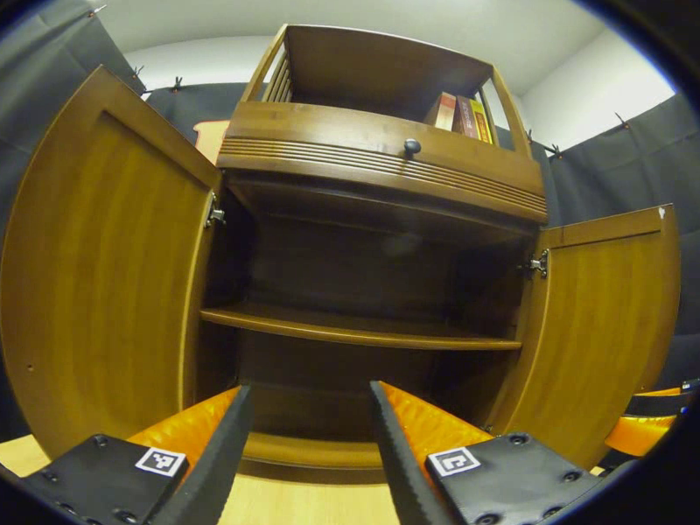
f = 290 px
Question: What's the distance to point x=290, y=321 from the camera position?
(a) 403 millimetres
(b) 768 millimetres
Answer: (a)

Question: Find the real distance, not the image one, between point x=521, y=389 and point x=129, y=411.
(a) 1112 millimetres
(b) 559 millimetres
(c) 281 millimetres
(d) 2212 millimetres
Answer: (b)

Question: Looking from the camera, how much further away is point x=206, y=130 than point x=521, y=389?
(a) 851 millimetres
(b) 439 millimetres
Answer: (b)

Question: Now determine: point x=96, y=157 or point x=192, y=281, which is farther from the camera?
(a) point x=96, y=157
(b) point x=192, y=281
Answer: (b)

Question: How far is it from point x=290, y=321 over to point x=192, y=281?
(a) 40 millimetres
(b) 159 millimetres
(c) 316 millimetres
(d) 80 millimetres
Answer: (b)

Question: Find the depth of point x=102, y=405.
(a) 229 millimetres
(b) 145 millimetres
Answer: (b)

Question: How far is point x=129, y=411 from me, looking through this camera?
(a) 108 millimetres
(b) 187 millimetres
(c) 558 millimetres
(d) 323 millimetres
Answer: (b)

